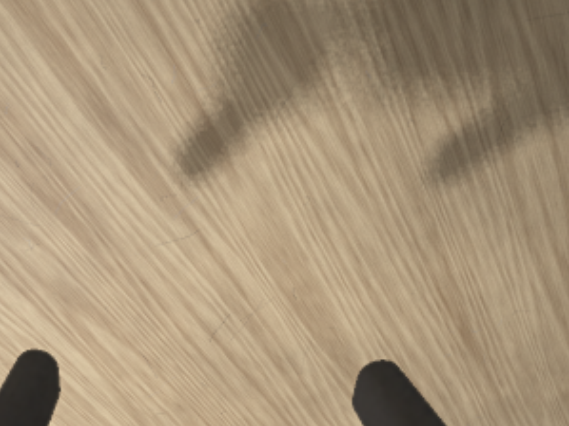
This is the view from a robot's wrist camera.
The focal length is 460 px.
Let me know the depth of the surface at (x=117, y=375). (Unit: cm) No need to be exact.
About 19 centimetres from the camera.
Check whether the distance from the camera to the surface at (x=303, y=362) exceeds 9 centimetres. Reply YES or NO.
YES.
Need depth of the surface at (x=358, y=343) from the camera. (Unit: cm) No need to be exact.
22 centimetres from the camera.
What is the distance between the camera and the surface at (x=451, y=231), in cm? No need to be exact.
The depth is 20 centimetres.
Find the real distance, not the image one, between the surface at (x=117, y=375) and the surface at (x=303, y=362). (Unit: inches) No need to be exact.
Just about 3 inches.
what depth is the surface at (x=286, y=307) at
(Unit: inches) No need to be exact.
Somewhere near 8 inches.
